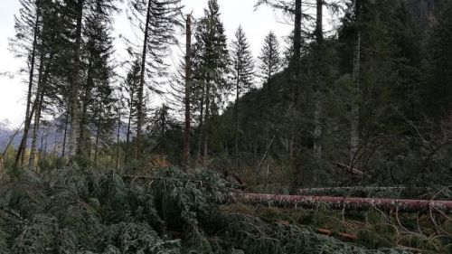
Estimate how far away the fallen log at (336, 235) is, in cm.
334.6
